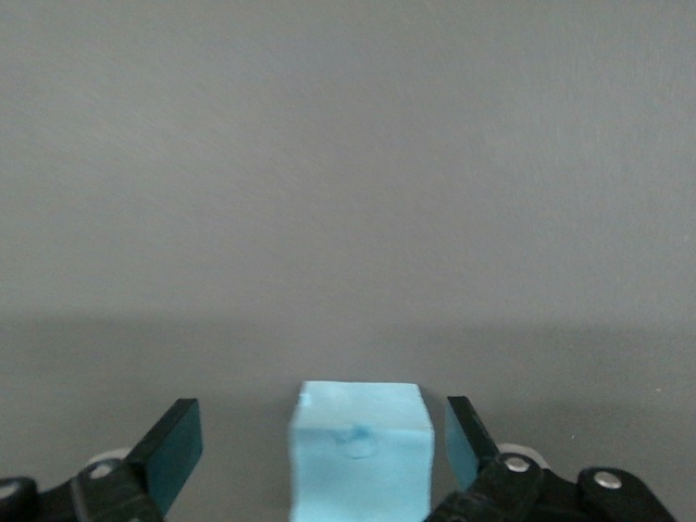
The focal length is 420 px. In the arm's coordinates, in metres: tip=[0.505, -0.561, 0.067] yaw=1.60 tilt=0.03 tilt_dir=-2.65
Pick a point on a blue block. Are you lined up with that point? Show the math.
Blue block: at (359, 448)
Spot straight below the gripper: (335, 368)
Offset right in the image ~ 0.013 m
Offset up in the image ~ -0.021 m
Image right, in the arm's axes = (cos(yaw), sin(yaw)) = (cos(1.60), sin(1.60)) = (-0.029, 1.000)
Image up, in the arm's axes = (-sin(yaw), cos(yaw)) = (-1.000, -0.029)
Move = offset right * image right + offset up * image up = 0.013 * (-0.029, 1.000) + (-0.021) * (-1.000, -0.029) = (0.021, 0.014) m
Goal = tip + move = (0.505, -0.561) + (0.021, 0.014) = (0.526, -0.547) m
Distance to move = sqrt(0.021**2 + 0.014**2) = 0.025 m
Lined up (within 0.02 m)? 0.025 >= 0.02, so no
